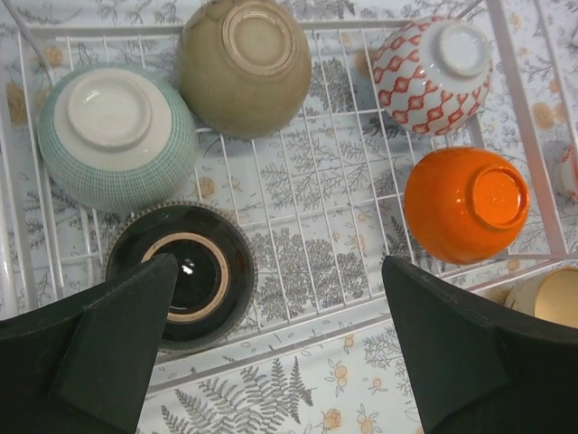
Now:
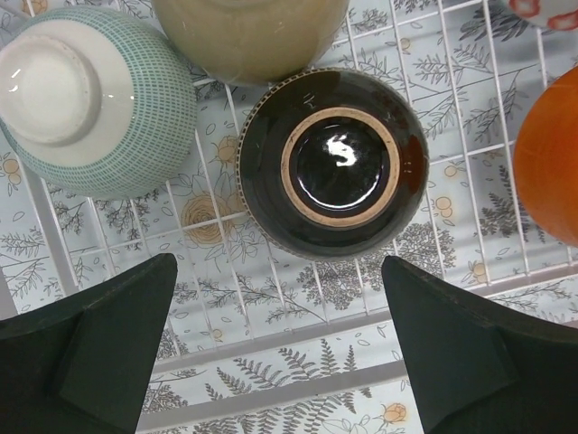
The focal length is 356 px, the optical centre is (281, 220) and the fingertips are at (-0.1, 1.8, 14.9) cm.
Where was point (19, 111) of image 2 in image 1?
[82, 115]
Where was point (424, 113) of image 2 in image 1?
[343, 176]
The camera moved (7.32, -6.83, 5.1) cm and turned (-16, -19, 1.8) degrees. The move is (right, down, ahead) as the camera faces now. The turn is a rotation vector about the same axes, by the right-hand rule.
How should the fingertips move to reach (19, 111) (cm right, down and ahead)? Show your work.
Match in image 1: (82, 115)
Lens distortion: small
Without the rotation = (82, 115) rotated by (16, 19, -1.8) degrees = (199, 20)
Disparity in x = 199 − 19 = 180 px
Pixels from centre = 199 − 281 = -82 px
Depth = (focal length × move right − pixels from centre × move ahead) ÷ disparity = (356 × 7.32 − (-82) × 5.1) ÷ 180 = (2605.92 − (-418.2)) ÷ 180 = 3024.12 ÷ 180 = 16.8 cm
Right of the camera ≈ -12.6 cm
Down from the camera ≈ -5.2 cm
From the fingertips = (right, down, depth) − fingertips = (-12.6, -5.2, 16.8) − (-0.1, 1.8, 14.9) = (-12.5, -7.0, 1.9) cm
Would the fingertips close on that exact spot? no
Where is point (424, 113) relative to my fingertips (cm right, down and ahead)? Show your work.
Match in image 1: (343, 176)
Lens distortion: small
Without the rotation = (343, 176) rotated by (16, 19, -1.8) degrees = (487, 49)
Disparity in y = 49 − 113 = -64 px
Pixels from centre = 49 − 220 = -171 px
Depth = (focal length × move down − pixels from centre × move ahead) ÷ disparity = (356 × (-6.83) − (-171) × 5.1) ÷ (-64) = (-2431.48 − (-872.1)) ÷ (-64) = -1559.38 ÷ (-64) = 24.4 cm
Right of the camera = (x − centre x) × depth ÷ focal length = (424 − 281) × 24.4 ÷ 356 = 9.8 cm
Down from the camera = (y − centre y) × depth ÷ focal length = (113 − 220) × 24.4 ÷ 356 = -7.3 cm
From the fingertips = (right, down, depth) − fingertips = (9.8, -7.3, 24.4) − (-0.1, 1.8, 14.9) = (9.9, -9.1, 9.5) cm
Would the fingertips close on that exact spot? no
